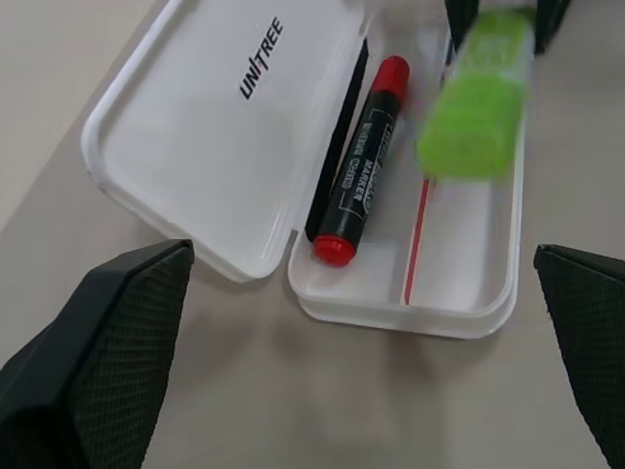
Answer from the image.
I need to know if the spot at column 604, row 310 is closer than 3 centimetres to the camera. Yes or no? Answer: no
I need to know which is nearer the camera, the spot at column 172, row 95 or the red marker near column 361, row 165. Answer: the spot at column 172, row 95
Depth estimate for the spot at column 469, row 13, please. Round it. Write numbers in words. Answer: twenty-two centimetres
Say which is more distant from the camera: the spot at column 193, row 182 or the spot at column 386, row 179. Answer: the spot at column 386, row 179
